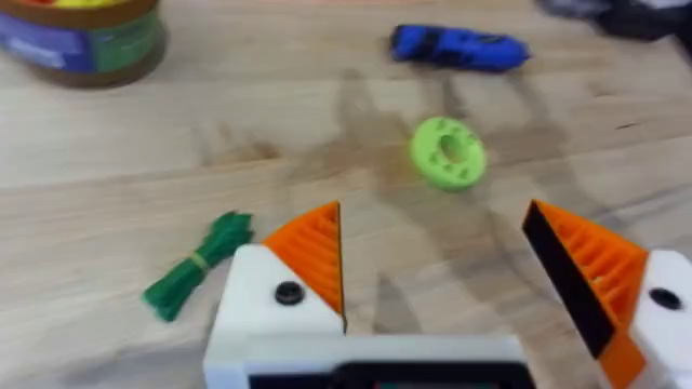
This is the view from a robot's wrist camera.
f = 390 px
need width of the lime-green disc
I need it in cm.
8.8
